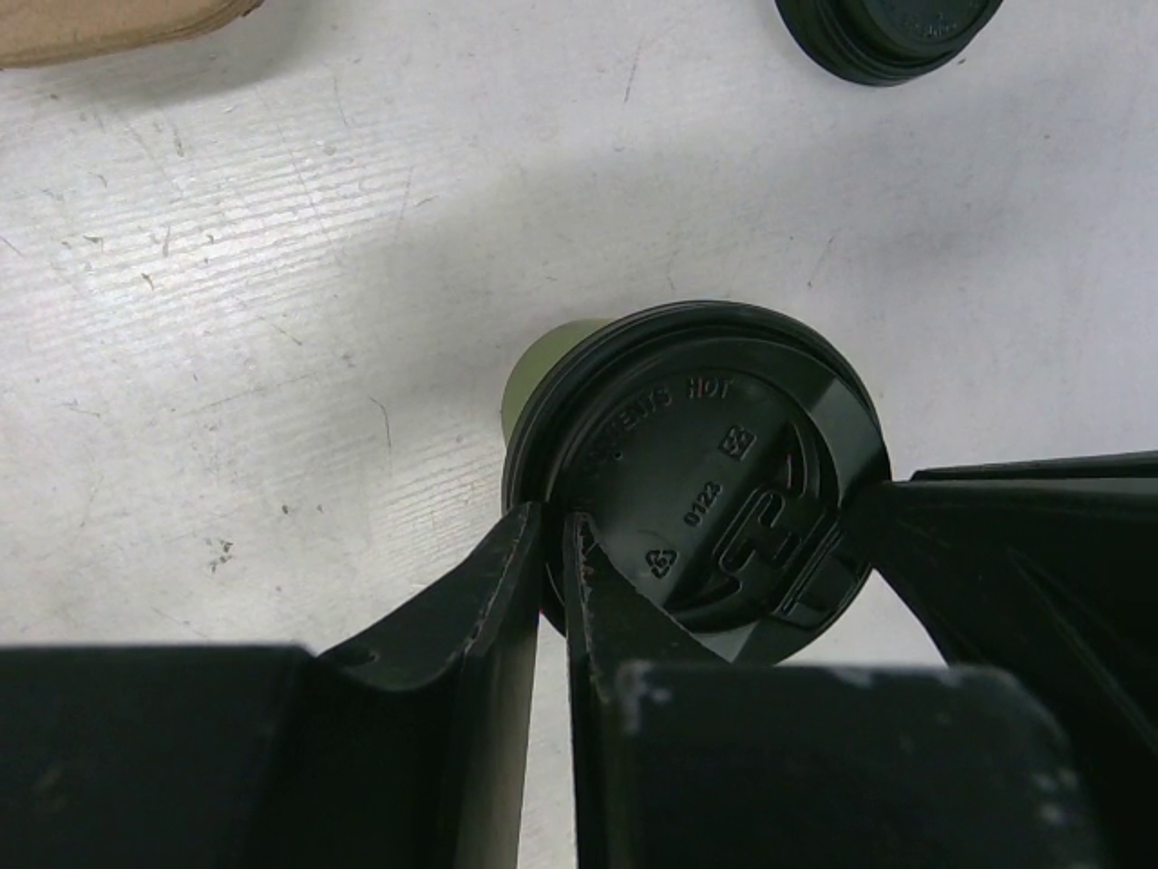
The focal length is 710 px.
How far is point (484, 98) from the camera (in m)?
0.230
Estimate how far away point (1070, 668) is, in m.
0.112
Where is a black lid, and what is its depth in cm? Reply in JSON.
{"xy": [713, 433], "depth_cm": 15.1}
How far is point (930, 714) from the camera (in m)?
0.032
